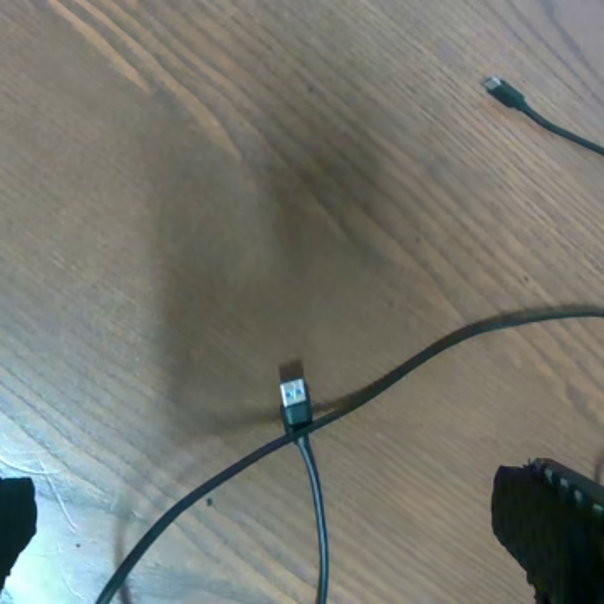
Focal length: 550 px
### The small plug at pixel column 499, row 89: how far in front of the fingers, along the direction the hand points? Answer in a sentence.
The forward distance from the fingertips along the gripper's pointing direction to the small plug at pixel column 499, row 89 is 0.307 metres.

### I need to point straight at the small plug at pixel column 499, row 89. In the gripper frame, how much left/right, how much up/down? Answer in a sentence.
Aligning the claw with the small plug at pixel column 499, row 89 in the tool frame takes 0.154 metres to the right and 0.041 metres up.

